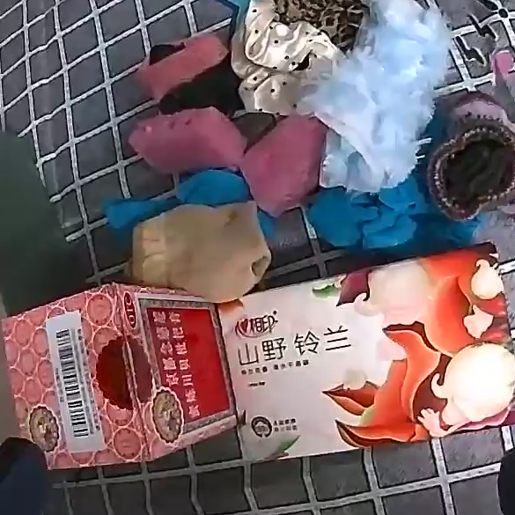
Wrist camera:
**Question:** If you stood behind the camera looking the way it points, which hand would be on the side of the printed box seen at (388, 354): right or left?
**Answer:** Right

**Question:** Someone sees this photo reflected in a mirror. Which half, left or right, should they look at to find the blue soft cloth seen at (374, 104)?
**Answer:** Left

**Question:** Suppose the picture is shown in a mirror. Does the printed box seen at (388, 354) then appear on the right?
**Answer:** No

